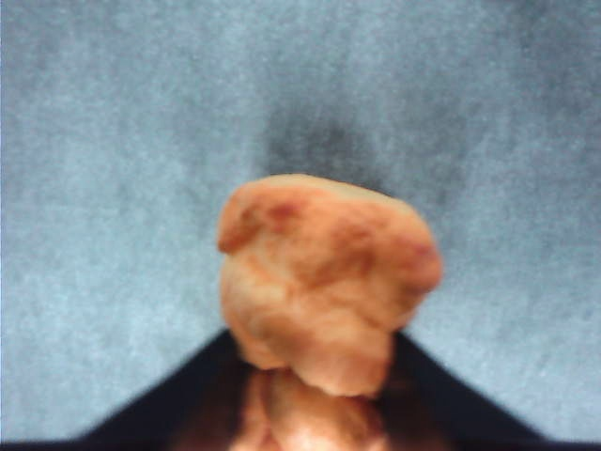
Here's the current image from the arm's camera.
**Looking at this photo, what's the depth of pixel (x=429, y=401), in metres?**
~0.076 metres.

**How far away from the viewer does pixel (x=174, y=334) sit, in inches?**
~5.9 inches.

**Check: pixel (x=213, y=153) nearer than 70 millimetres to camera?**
No.

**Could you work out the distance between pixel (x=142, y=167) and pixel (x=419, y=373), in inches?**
~4.0 inches.

